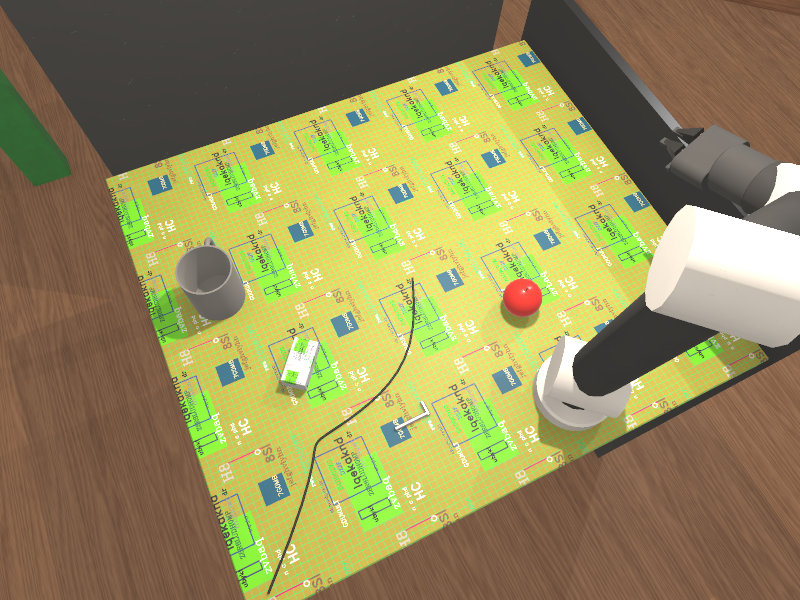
**Question:** For this image, determine the depth of the mug seen at (207, 277). I need it in inches.
**Answer:** approximately 42.1 in

**Question:** Depth to the box seen at (300, 363), please. I need it in inches.
**Answer:** approximately 38.7 in

**Question:** What's the z-distance of point (434, 473) from the camera, in inches?
**Answer:** approximately 37.2 in

